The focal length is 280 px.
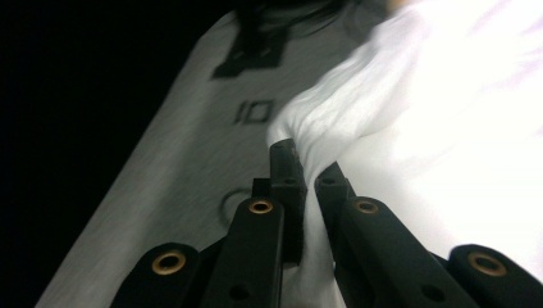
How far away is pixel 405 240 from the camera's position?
0.200 feet

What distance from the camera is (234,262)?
0.055 meters

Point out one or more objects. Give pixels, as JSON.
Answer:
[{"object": "grey carpeted floor", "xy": [192, 147]}]

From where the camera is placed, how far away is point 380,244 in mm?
60

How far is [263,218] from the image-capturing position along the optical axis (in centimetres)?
6.9

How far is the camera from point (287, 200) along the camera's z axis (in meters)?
0.082

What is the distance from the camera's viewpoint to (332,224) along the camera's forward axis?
0.268 ft
